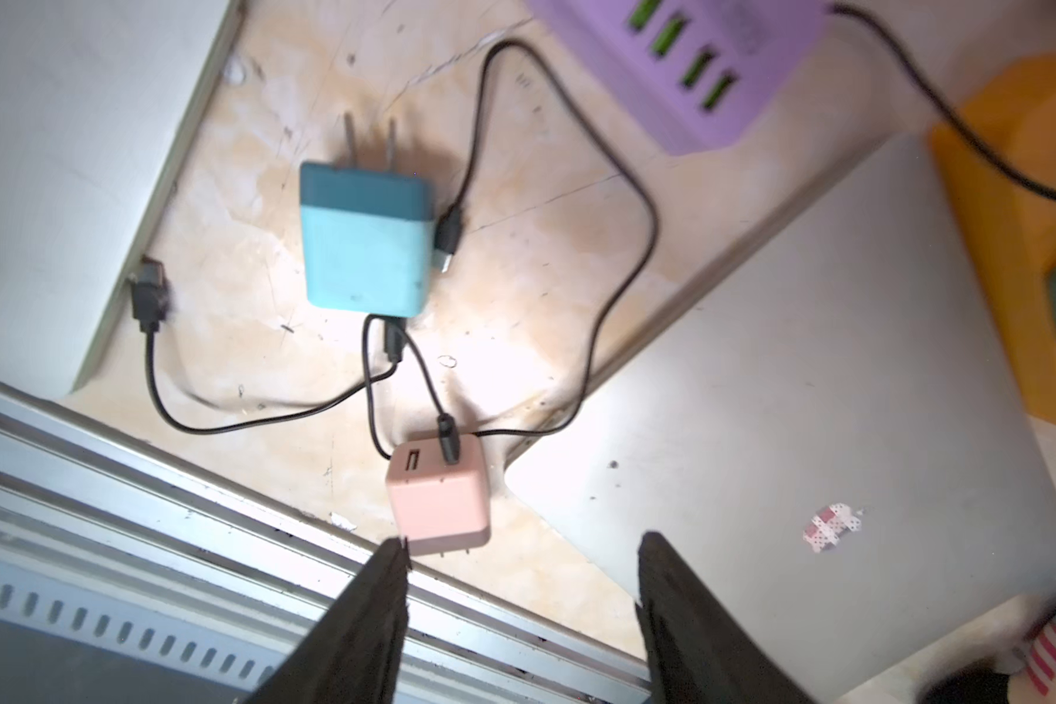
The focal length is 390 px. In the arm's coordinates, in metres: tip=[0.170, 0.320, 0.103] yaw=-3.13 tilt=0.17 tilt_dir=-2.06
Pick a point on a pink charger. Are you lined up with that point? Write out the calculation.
Pink charger: at (439, 499)
Going straight down, the gripper lands at: (503, 393)
Gap right in the picture ≈ -0.028 m
Gap up in the picture ≈ -0.030 m
Picture right, in the arm's axes = (cos(yaw), sin(yaw)) = (cos(-3.13), sin(-3.13)) = (-1.000, -0.012)
Picture up, in the arm's axes = (-sin(yaw), cos(yaw)) = (0.012, -1.000)
Move = gap right × picture right + gap up × picture up = -0.028 × (-1.000, -0.012) + (-0.030) × (0.012, -1.000) = (0.028, 0.030) m
Target = tip + move = (0.170, 0.320) + (0.028, 0.030) = (0.198, 0.350) m
Length of the move = √(0.028² + 0.030²) = 0.041 m
Lined up (within 0.02 m)? 0.041 ≥ 0.02, so no
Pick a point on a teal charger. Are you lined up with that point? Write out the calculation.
Teal charger: at (363, 243)
Going straight down, the gripper lands at: (503, 393)
Gap right in the picture ≈ -0.048 m
Gap up in the picture ≈ 0.067 m
Picture right, in the arm's axes = (cos(yaw), sin(yaw)) = (cos(-3.13), sin(-3.13)) = (-1.000, -0.012)
Picture up, in the arm's axes = (-sin(yaw), cos(yaw)) = (0.012, -1.000)
Move = gap right × picture right + gap up × picture up = -0.048 × (-1.000, -0.012) + 0.067 × (0.012, -1.000) = (0.049, -0.066) m
Target = tip + move = (0.170, 0.320) + (0.049, -0.066) = (0.219, 0.254) m
Length of the move = √(0.049² + (-0.066)²) = 0.082 m
Lined up (within 0.02 m)? 0.082 ≥ 0.02, so no
